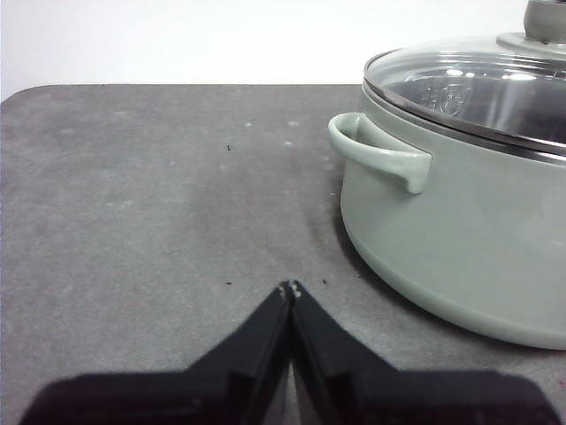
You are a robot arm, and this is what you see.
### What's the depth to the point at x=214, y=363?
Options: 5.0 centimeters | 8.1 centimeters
8.1 centimeters

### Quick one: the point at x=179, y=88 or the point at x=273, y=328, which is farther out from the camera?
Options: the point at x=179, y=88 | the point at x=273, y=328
the point at x=179, y=88

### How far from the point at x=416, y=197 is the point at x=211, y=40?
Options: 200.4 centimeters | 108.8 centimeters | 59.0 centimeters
59.0 centimeters

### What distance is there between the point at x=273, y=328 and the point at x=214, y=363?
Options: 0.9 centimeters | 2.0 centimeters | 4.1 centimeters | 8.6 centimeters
2.0 centimeters

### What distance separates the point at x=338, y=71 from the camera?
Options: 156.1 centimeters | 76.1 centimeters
76.1 centimeters

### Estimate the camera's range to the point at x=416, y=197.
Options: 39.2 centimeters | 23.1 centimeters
23.1 centimeters

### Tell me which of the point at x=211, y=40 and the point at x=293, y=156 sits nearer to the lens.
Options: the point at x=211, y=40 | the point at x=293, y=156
the point at x=293, y=156

